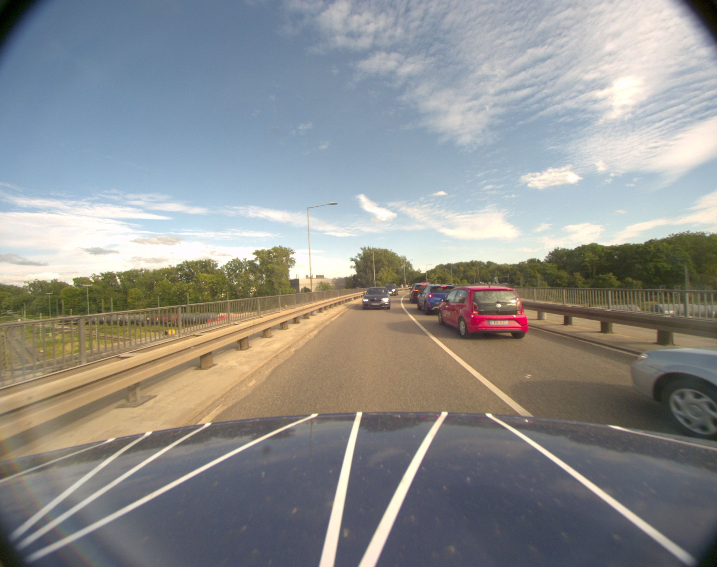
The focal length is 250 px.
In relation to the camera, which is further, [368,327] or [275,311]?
[275,311]

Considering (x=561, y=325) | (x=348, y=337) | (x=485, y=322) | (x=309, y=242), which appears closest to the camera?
(x=485, y=322)

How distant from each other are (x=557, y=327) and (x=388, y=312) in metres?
8.29

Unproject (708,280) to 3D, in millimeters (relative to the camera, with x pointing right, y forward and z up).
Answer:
(105782, 76319, 1835)

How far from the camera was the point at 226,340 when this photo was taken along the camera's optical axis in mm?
4620

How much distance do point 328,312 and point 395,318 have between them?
4.35 meters

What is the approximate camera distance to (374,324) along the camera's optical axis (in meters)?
10.7

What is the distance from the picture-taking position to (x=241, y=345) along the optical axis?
512 cm

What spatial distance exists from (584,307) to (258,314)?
16104 mm

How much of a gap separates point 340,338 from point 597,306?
10422 millimetres

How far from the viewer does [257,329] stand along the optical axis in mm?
5939

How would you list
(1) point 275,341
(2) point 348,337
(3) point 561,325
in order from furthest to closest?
(3) point 561,325, (2) point 348,337, (1) point 275,341

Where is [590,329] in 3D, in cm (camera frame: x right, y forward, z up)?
(724, 790, -136)

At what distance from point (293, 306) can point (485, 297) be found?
12.7m

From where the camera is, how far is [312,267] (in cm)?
2200

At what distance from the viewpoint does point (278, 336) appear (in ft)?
26.0

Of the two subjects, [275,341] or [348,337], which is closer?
[275,341]

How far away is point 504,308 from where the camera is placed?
653 centimetres

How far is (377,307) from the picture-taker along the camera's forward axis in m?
17.9

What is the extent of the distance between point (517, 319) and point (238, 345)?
6537 mm

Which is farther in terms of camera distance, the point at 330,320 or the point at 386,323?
the point at 330,320

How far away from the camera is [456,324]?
24.3ft

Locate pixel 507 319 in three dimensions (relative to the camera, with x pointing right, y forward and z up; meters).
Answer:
(3.80, 6.49, -0.84)
